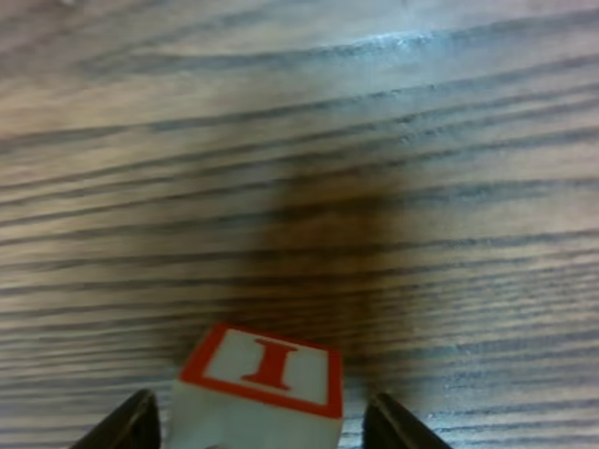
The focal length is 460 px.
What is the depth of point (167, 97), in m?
0.099
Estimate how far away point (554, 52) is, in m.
0.087
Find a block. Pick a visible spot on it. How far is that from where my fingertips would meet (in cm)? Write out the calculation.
Where the fingertips would meet: pixel (258, 416), depth ≈ 9.5 cm
Block: pixel (258, 406), depth ≈ 7.8 cm
Forward = object depth − fingertip depth = 7.8 − 9.5 = -1.7 cm
Right of the fingertips ≈ 0.0 cm
Down from the fingertips ≈ -0.8 cm
Distance = √(forward² + right² + down²) = √((-1.7)² + 0.0² + (-0.8)²) = 1.9 cm
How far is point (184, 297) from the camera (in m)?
0.107
